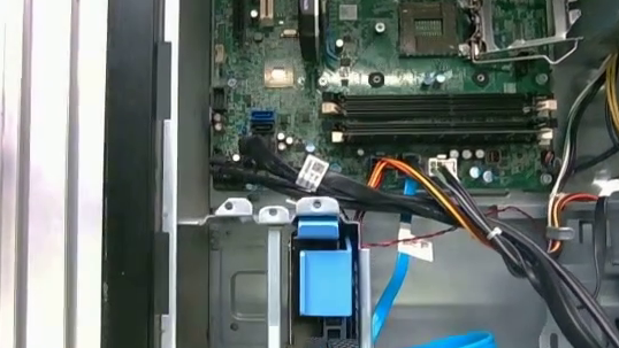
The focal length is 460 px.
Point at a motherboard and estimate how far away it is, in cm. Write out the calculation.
Pixel: (376, 26)
Edges: (214, 41), (553, 48)
Size in pixels = √((553 - 214)² + (48 - 41)²) = 339 px
Physical size ≈ 23.8 cm
Distance = focal length · physical size / size in pixels = 460 · 23.8 / 339 = 32.3 cm
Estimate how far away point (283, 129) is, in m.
0.328
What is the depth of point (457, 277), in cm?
33.7
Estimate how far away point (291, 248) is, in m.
0.189
